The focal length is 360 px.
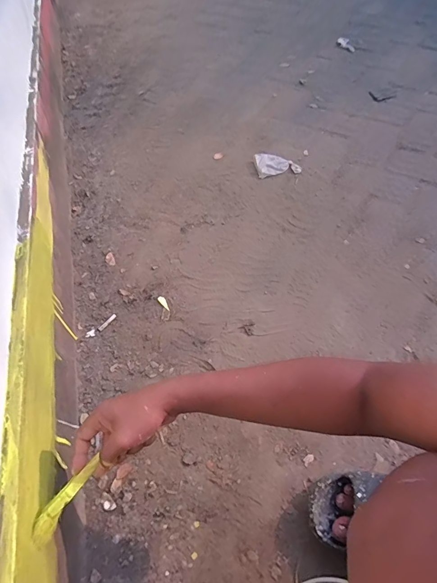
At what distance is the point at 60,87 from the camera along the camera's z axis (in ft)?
4.482

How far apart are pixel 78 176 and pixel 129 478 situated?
33.39 inches

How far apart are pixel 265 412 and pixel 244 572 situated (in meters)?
0.304

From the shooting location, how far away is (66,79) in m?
1.439

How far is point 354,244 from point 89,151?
0.852 m

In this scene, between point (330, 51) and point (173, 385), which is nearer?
point (173, 385)

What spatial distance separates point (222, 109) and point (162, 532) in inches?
50.87

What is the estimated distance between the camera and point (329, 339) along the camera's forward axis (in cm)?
73.4

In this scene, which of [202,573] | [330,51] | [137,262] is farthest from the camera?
[330,51]

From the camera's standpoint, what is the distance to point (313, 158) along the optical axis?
43.56 inches

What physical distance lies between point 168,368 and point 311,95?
116.7 centimetres

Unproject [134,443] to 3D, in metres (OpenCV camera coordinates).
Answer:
(-0.097, 0.174, 0.408)

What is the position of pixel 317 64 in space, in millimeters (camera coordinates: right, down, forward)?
(409, -941, 1480)

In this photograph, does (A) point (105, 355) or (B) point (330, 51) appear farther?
(B) point (330, 51)

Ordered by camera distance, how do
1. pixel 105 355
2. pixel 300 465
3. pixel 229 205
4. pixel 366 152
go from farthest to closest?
pixel 366 152 > pixel 229 205 > pixel 105 355 > pixel 300 465

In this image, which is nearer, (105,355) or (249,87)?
(105,355)

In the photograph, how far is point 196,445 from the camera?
0.621m

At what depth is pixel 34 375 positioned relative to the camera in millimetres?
504

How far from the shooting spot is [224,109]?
4.298ft

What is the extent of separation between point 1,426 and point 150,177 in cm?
80.2

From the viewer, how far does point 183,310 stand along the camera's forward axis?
769 mm

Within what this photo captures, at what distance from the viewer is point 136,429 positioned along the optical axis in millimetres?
411

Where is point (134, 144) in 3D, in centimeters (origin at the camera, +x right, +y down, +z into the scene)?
(-27.0, -47.5, 115.5)
